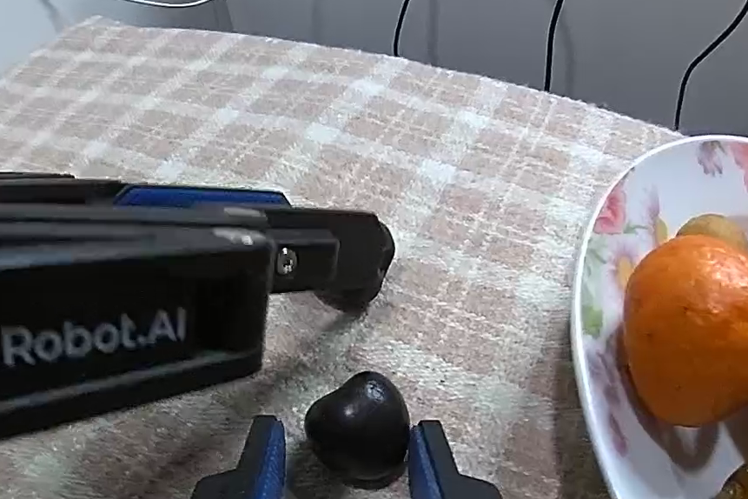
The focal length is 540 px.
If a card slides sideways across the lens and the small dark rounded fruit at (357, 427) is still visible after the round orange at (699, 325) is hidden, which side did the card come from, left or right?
Right.
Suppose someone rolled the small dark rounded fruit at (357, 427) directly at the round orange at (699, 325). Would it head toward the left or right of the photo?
Right.
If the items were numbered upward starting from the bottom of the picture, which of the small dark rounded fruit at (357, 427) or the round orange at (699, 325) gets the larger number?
The round orange.
